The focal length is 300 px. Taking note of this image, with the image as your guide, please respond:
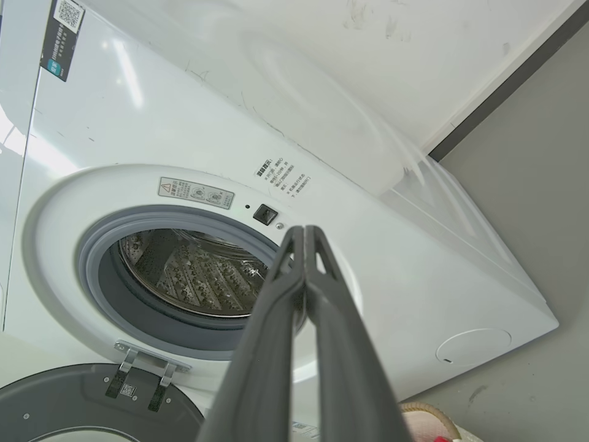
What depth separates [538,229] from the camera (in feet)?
1.835

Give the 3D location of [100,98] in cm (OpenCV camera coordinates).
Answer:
(-17.0, -10.8, 26.4)

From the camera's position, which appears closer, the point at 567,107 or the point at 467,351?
the point at 467,351

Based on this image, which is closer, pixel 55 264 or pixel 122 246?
pixel 55 264

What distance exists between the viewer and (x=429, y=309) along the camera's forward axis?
414 mm

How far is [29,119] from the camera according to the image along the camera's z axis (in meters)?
0.281

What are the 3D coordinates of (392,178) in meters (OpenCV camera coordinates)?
(0.133, -0.057, 0.407)

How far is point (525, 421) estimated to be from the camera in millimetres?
432

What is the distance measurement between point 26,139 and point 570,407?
73.9cm

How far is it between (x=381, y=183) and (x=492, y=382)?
0.419m

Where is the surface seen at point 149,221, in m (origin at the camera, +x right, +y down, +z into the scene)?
(-0.175, 0.000, 0.366)

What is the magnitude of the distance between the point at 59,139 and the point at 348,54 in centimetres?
69.1

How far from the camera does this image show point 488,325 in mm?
433

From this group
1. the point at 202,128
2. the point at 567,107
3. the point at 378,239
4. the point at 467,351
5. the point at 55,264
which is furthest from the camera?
the point at 567,107

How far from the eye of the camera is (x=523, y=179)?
2.086ft

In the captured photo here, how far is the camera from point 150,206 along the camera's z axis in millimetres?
357

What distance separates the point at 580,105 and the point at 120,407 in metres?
1.047

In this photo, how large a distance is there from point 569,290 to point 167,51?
0.641 meters

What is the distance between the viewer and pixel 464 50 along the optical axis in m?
0.727

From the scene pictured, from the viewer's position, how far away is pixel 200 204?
351 mm

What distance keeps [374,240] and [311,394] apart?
0.386 m

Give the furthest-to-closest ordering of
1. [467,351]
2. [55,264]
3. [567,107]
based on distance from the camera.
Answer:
1. [567,107]
2. [467,351]
3. [55,264]
